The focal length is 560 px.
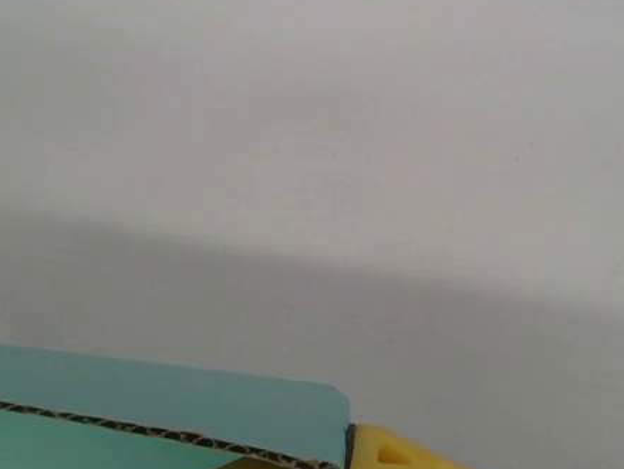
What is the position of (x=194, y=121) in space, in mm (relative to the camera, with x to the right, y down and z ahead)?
(-63, -60, 302)

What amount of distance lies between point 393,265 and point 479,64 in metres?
0.12

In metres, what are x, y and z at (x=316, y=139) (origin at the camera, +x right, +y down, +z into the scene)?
(0.002, -0.047, 0.278)

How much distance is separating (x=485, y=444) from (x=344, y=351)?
6.3 cm

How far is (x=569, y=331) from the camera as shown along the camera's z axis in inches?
8.06

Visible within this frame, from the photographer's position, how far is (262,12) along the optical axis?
1.102 feet

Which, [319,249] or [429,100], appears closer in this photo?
[319,249]

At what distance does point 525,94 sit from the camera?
0.872 ft

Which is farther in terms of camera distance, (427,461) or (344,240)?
(344,240)

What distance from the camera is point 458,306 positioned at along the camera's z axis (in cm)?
21.9

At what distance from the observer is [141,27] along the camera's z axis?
0.35 m

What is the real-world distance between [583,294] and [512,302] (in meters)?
0.03

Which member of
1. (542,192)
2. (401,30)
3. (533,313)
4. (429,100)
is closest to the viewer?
(533,313)

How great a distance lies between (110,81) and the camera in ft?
1.09

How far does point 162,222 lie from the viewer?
27.1 centimetres

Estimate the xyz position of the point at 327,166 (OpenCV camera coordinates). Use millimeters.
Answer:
(8, -32, 268)

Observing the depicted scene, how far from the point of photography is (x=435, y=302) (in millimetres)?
222

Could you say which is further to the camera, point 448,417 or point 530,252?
point 530,252

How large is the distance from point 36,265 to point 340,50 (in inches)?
7.53

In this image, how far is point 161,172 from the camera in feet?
0.95

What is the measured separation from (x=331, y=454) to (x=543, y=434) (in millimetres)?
140

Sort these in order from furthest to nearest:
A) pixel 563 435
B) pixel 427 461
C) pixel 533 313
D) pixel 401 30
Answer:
1. pixel 401 30
2. pixel 533 313
3. pixel 563 435
4. pixel 427 461

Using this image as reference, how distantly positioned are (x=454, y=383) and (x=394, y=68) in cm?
16.8
